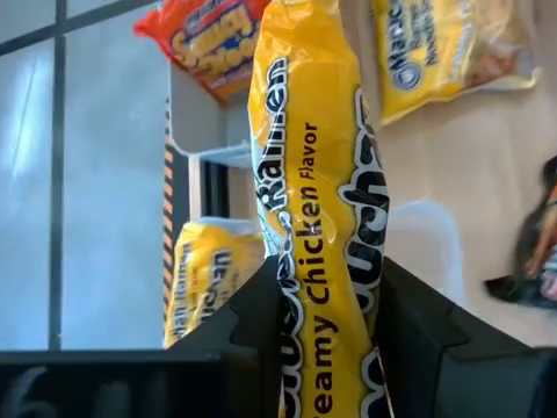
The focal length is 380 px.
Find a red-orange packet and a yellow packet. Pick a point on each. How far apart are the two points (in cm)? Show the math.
Red-orange packet: pixel (203, 30), depth ≈ 28.6 cm
Yellow packet: pixel (322, 191), depth ≈ 8.6 cm
Offset in the image plane ≈ 15.5 cm
Depth offset = 28.6 - 8.6 = 20.0 cm
Straight-line distance = sqrt(offset in the image plane^2 + depth offset^2) = sqrt(15.5^2 + 20.0^2) = 25.3 cm
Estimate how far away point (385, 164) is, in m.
0.317
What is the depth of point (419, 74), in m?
0.280
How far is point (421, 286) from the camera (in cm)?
8.6
